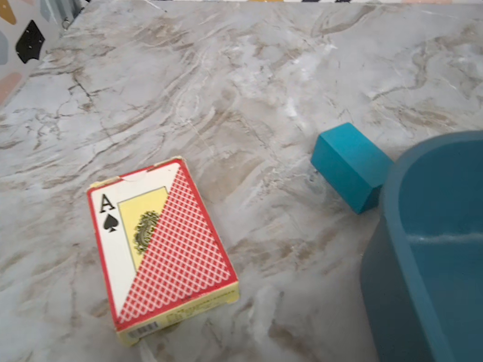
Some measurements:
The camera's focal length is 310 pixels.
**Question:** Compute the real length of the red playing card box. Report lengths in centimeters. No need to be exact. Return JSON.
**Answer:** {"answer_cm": 9}

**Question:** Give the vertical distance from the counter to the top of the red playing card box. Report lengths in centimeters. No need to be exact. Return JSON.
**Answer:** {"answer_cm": 2}

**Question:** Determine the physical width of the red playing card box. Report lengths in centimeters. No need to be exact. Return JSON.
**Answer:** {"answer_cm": 6}

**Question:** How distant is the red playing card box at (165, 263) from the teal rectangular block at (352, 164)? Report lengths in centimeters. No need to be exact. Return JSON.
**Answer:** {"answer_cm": 13}

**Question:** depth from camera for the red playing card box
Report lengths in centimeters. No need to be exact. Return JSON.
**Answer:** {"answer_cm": 16}

